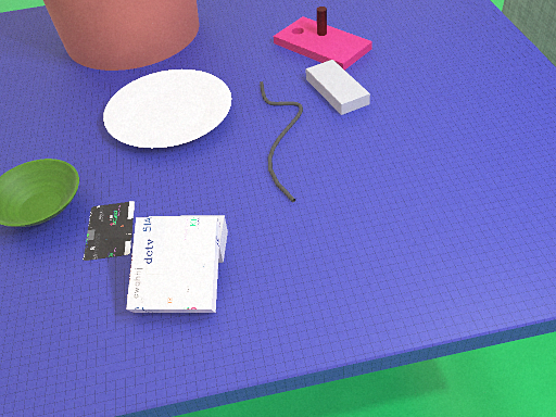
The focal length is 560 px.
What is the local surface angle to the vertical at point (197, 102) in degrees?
Approximately 89°
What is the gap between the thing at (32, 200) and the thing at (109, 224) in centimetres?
Approximately 2.5 centimeters
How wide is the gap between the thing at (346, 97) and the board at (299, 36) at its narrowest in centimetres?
Approximately 0.7 centimeters
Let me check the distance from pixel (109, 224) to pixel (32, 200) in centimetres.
Approximately 11.8 centimeters
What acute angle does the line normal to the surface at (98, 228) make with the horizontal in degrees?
Approximately 90°
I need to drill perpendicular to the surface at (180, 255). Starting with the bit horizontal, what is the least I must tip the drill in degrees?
Approximately 67°
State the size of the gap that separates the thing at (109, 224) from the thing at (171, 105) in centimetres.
Approximately 8.5 centimeters
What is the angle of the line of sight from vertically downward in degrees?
Approximately 43°
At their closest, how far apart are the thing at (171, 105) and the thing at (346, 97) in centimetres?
Approximately 11.9 centimeters
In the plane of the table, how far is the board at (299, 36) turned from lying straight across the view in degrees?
Approximately 41°
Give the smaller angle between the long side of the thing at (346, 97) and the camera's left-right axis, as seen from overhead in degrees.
Approximately 63°
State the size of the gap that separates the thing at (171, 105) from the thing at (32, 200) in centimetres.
Approximately 7.8 centimeters
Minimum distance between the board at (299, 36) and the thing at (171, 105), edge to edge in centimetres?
Approximately 13.9 centimeters
